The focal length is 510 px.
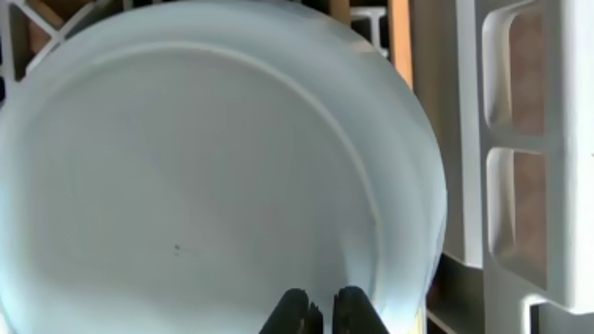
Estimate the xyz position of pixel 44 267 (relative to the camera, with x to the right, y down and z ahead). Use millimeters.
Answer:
(-53, 21, 111)

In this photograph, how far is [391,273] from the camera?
0.357 ft

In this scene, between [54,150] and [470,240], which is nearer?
[54,150]

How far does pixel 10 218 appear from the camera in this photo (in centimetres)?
11.0

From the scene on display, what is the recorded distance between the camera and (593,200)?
119 mm

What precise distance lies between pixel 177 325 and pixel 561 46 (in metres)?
0.11

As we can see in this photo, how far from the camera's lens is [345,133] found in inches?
4.15

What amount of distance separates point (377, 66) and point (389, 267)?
0.04 meters

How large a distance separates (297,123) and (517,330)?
94 mm

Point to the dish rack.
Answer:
[520, 87]

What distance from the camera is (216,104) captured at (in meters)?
0.11

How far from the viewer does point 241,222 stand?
0.359 ft

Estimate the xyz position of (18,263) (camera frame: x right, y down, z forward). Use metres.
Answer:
(-0.059, 0.020, 0.111)

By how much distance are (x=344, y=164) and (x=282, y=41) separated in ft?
0.09

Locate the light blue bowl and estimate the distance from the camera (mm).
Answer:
[204,213], 109 mm

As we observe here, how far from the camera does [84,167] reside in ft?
0.35

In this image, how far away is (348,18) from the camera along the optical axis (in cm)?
18.5

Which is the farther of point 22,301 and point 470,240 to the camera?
point 470,240
